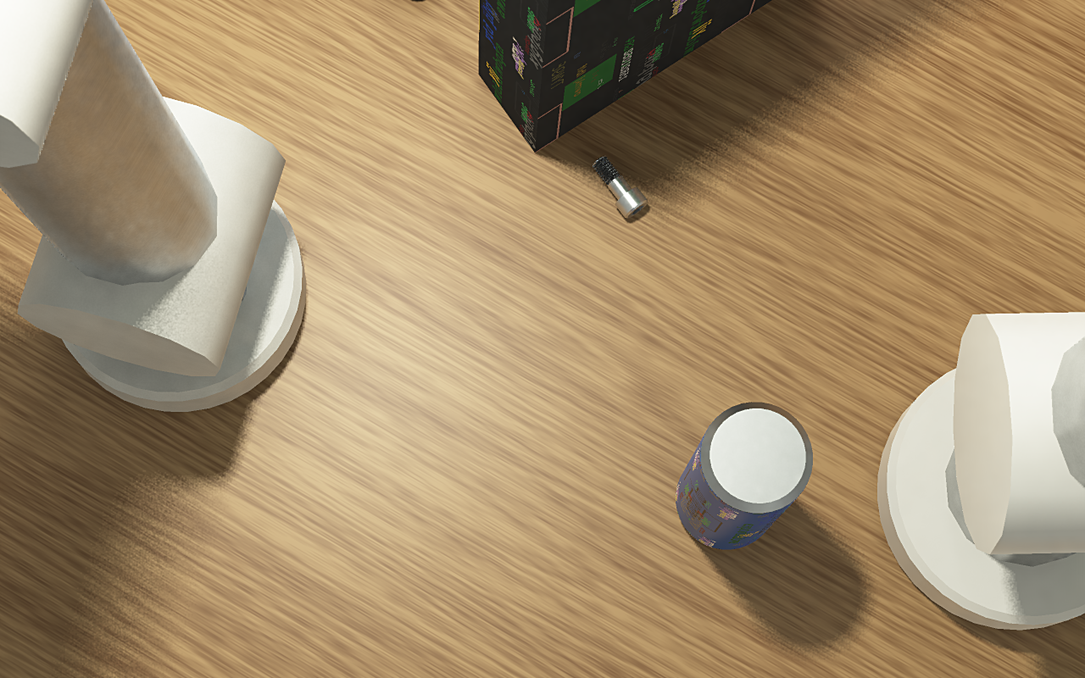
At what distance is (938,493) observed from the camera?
1.085m

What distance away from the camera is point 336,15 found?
1.172 metres

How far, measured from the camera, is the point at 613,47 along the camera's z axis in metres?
1.072

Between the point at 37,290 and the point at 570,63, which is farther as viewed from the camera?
the point at 570,63

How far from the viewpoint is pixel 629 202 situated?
113.7 centimetres

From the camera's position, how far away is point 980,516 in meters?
0.942

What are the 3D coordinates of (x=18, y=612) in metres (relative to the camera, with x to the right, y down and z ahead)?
(-0.271, 0.141, 1.091)

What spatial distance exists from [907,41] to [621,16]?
0.219 meters

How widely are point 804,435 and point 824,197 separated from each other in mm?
209

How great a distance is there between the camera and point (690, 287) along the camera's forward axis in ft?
3.749

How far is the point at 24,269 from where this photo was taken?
1.133 metres

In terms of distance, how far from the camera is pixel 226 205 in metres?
0.998

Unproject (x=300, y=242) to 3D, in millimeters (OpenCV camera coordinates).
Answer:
(-131, -52, 1142)

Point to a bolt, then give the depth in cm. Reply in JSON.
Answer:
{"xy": [620, 188], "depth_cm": 114.1}

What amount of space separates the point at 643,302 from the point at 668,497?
10.7 centimetres

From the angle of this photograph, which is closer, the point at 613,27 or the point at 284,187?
the point at 613,27

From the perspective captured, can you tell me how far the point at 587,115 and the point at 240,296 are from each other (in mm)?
240
